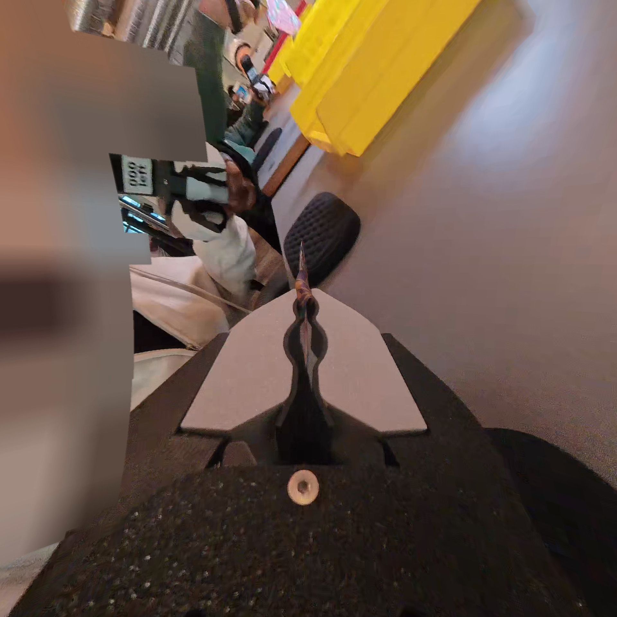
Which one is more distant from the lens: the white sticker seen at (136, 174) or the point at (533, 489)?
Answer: the white sticker seen at (136, 174)
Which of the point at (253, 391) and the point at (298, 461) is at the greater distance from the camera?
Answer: the point at (298, 461)
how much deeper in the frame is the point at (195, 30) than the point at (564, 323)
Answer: 21.1 in
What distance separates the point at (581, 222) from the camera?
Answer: 6.3 in
